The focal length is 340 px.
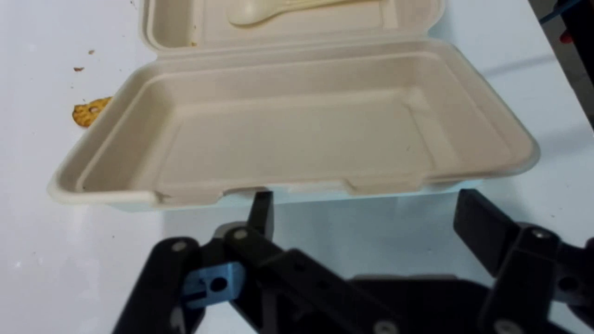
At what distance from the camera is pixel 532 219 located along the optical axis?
0.813 feet

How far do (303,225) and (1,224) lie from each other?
0.835 feet

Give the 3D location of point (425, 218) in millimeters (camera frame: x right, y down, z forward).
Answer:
(93, 37, 254)

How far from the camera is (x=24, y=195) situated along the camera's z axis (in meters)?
0.292

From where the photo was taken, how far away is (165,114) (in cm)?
25.3

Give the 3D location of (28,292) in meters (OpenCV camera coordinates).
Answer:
(-0.211, 0.097, 0.265)

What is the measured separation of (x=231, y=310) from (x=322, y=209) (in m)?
0.099

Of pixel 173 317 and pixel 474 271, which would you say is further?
pixel 474 271

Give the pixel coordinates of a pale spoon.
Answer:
[253, 11]

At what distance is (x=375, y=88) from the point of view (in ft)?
0.824

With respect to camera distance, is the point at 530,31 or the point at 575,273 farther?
the point at 530,31

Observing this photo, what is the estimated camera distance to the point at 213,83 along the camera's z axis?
244 millimetres

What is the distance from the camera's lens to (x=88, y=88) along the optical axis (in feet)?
1.063

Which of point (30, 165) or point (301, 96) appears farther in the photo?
point (30, 165)

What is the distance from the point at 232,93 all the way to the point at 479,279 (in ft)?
0.720

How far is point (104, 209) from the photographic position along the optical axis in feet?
0.923

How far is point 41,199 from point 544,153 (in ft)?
1.349

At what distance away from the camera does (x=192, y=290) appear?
0.329 feet
